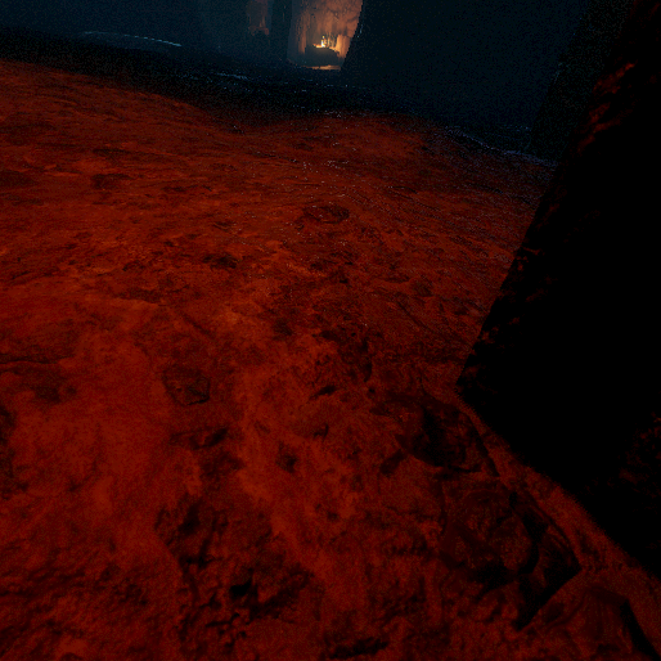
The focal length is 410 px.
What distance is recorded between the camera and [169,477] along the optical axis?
0.51 metres

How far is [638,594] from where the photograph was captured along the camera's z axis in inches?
21.6

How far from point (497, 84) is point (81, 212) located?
846 cm

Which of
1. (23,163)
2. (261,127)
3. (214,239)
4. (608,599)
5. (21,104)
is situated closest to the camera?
(608,599)

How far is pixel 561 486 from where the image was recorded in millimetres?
692

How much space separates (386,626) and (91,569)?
0.32 m

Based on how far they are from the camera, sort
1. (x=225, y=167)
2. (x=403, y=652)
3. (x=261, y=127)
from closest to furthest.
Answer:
(x=403, y=652) < (x=225, y=167) < (x=261, y=127)

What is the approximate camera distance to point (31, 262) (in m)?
0.89

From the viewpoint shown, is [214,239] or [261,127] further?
[261,127]

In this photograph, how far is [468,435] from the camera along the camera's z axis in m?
0.70

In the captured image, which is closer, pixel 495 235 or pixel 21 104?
pixel 495 235

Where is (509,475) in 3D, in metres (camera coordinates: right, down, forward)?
(0.28, 0.23, 0.65)

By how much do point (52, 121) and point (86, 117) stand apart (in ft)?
0.73

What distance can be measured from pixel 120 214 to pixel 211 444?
93 centimetres

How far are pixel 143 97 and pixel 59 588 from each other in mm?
3146

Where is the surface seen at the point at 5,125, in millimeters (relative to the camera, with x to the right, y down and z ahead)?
(-1459, -914, 1853)

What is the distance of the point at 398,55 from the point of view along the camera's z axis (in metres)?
8.08

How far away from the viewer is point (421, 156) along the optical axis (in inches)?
112

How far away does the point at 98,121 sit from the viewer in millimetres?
2193

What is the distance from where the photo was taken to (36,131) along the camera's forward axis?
185 cm

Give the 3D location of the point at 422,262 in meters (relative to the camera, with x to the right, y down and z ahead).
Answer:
(0.27, -0.20, 1.27)

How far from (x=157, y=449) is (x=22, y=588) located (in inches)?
7.6

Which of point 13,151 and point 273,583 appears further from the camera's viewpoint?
point 13,151
